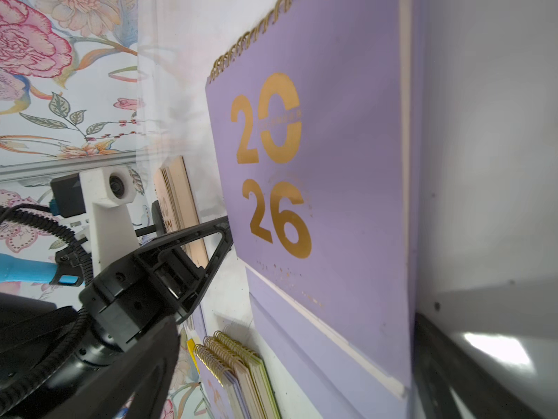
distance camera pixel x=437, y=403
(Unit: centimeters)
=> 7.9 centimeters
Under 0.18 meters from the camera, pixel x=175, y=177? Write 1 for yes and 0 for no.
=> 0
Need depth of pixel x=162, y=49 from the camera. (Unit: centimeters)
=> 28.0 centimeters
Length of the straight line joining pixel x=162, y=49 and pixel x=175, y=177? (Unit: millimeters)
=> 156 millimeters
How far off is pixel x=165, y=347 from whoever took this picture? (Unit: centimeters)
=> 9.2 centimeters
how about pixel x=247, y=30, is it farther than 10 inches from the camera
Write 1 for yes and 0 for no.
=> 0
